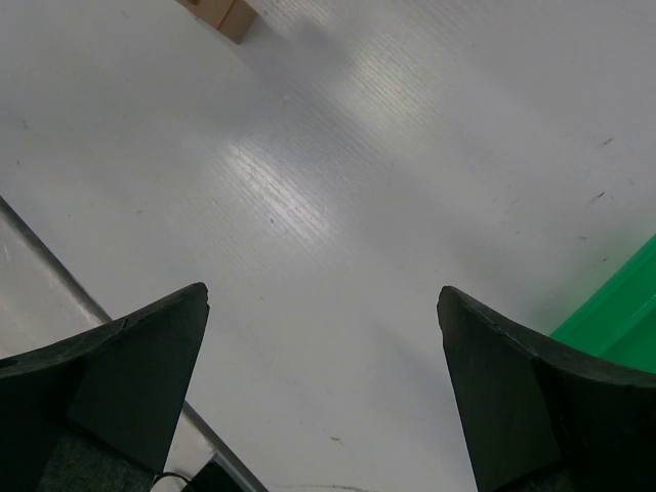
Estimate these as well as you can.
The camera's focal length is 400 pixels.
In the pointing direction, the distance still to close between the jaws and the bright green plastic bin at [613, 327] is 0.034 m.
Centering the tool tip on the bright green plastic bin calls for a sideways translation of 0.171 m right.
